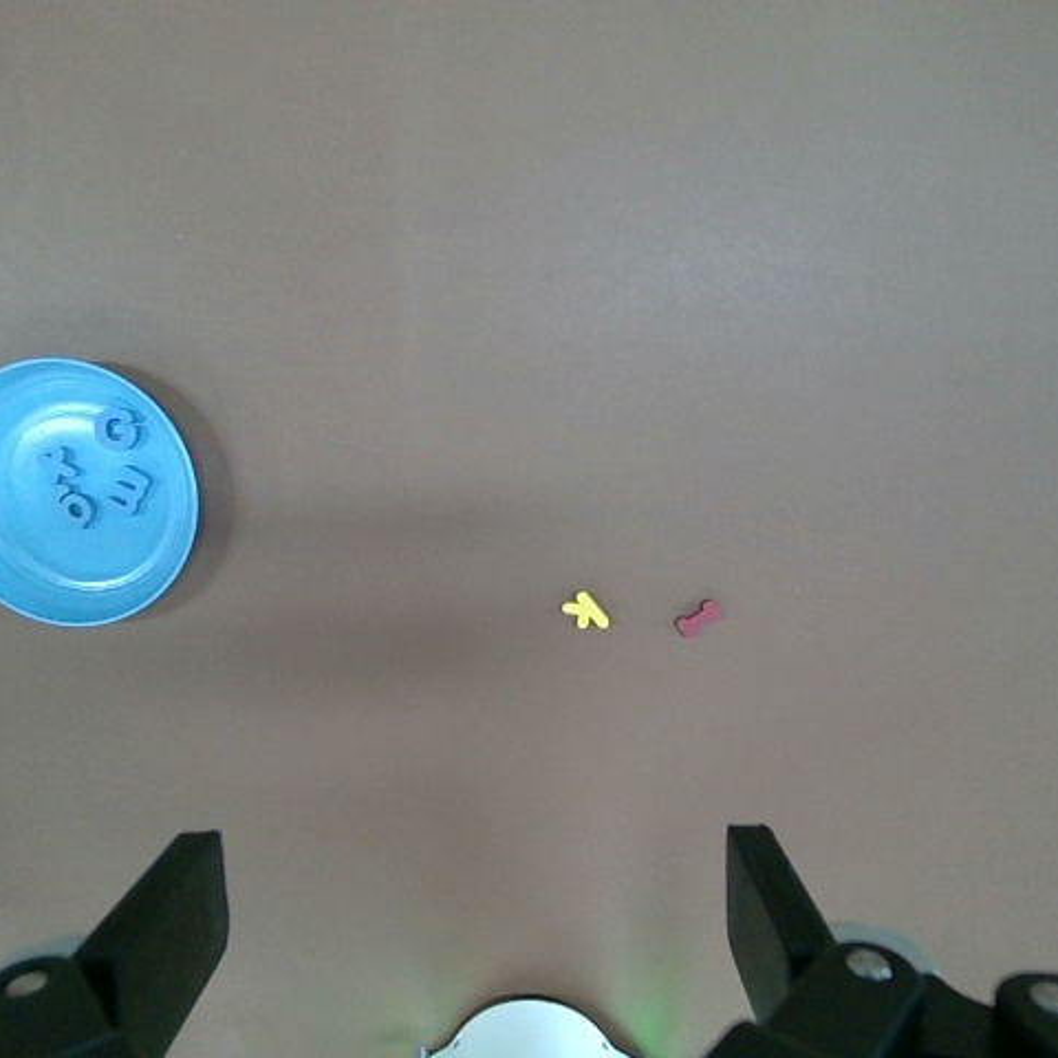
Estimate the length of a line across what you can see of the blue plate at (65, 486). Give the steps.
Physical size: about 19.7 cm
Opposite edges: (65, 360), (65, 624)
Size in pixels = 624 - 360 = 264 px
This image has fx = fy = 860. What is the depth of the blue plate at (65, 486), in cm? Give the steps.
Depth = focal length * physical size / size in pixels = 860 * 19.7 / 264 = 64.2 cm
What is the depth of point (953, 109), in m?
0.575
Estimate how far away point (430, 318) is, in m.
0.612
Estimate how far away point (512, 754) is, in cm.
67.5
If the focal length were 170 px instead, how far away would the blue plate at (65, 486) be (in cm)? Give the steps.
Depth = focal length * physical size / size in pixels = 170 * 19.7 / 264 = 12.7 cm
